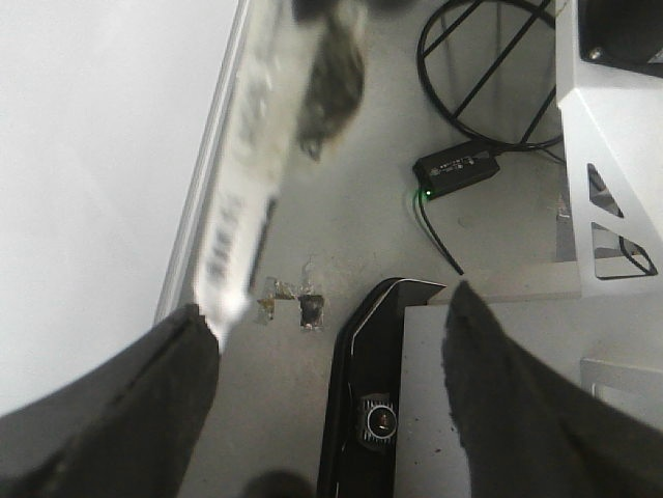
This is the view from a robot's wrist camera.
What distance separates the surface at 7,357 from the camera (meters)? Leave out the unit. 0.257
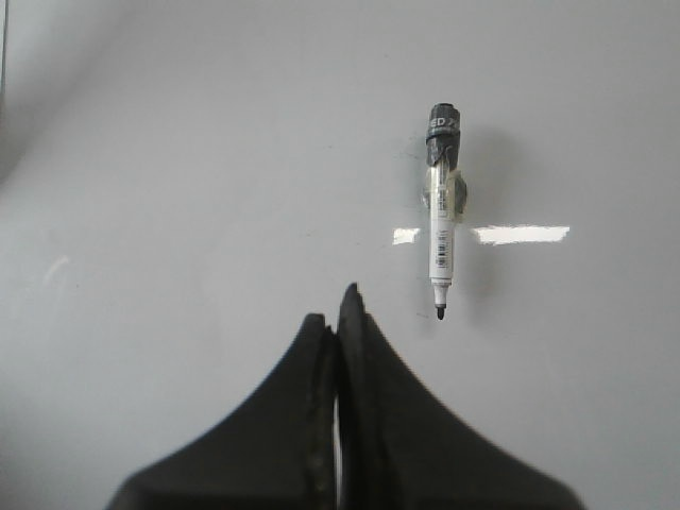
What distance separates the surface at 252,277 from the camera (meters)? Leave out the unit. 0.356
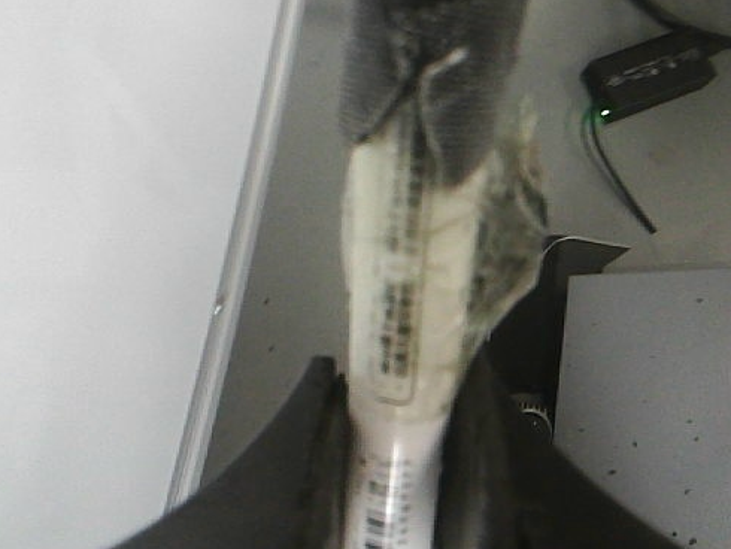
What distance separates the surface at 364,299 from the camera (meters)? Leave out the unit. 0.093
